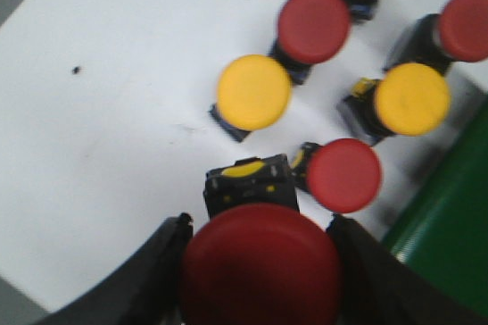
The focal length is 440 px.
- i wonder if the round yellow-capped push button @ 253,88 is wider than 2 centimetres
(Y/N)
- Y.
- Camera-to-red button @ 315,26 range? Measure in cm. Answer in a sentence.
- The depth is 22.2 centimetres.
- Length of the straight line joining the red button @ 315,26 and the round yellow-capped push button @ 253,88? Measure in cm. Tell me briefly.
- Approximately 4.5 centimetres.
